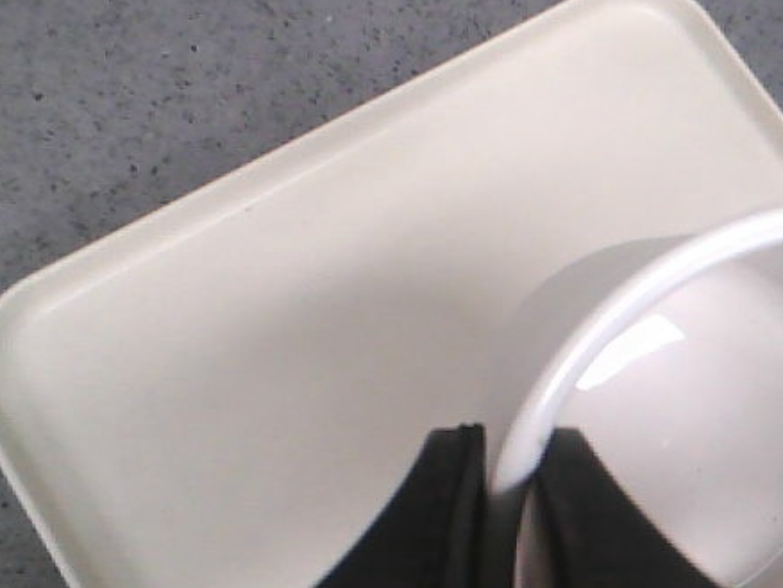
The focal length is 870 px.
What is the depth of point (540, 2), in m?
0.370
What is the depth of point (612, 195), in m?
0.346
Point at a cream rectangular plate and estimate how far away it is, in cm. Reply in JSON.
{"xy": [206, 394], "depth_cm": 29.8}
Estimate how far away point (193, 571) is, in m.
0.282
